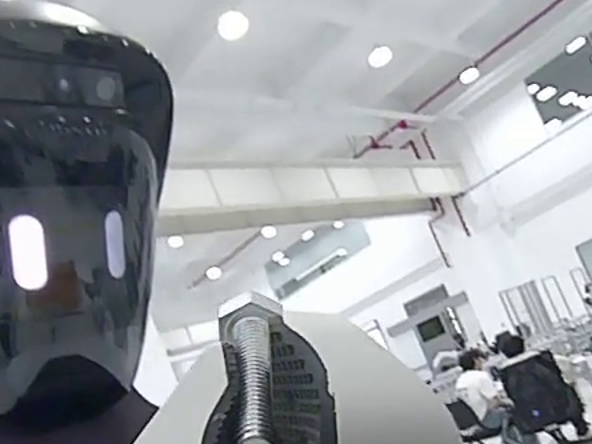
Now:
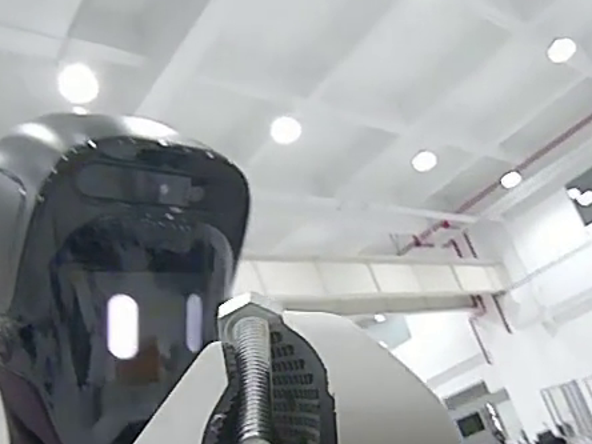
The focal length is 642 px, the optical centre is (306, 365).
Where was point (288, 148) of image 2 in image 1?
[236, 45]
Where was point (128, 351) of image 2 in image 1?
[38, 280]
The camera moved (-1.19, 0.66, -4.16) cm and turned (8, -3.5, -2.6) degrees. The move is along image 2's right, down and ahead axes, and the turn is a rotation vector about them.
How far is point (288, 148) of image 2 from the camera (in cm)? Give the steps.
In image 1: (236, 45)
Lens distortion: too large to triangulate
Estimated depth ≈ 512.9 cm
